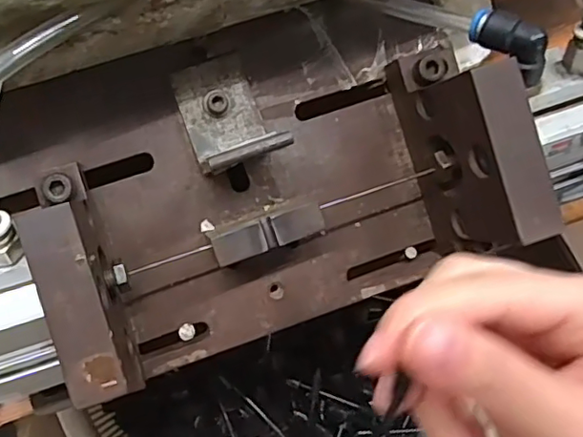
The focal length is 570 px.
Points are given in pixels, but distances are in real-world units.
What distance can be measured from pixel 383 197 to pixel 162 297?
11.9 cm

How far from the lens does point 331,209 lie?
28.1 cm

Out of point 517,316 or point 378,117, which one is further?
point 378,117

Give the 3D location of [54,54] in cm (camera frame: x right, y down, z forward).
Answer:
(-11.6, -8.0, 26.3)

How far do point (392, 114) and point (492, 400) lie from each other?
16.1 centimetres

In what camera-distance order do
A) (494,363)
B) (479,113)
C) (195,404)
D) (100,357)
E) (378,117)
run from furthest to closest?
(195,404)
(378,117)
(479,113)
(100,357)
(494,363)

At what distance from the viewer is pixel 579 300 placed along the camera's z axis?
6.95 inches

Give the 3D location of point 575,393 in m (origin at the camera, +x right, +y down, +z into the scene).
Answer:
(0.077, 0.048, 0.167)

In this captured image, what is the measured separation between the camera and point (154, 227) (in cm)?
26.1

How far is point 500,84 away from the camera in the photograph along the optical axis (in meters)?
0.22

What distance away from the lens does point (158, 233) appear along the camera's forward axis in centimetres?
26.2

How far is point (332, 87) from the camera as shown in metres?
0.28

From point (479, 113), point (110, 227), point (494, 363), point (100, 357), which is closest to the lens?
point (494, 363)

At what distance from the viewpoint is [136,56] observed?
0.845 feet

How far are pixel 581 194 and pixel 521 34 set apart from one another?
0.09 meters

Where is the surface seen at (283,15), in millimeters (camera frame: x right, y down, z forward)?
(-5, -99, 273)

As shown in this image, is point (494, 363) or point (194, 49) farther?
point (194, 49)

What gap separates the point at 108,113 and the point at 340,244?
0.13 metres

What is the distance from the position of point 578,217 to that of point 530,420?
213 millimetres

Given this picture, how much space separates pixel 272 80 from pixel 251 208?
0.206 feet

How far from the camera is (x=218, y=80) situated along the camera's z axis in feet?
0.86

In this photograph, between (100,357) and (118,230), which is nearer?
(100,357)

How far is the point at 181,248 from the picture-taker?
26.5 cm
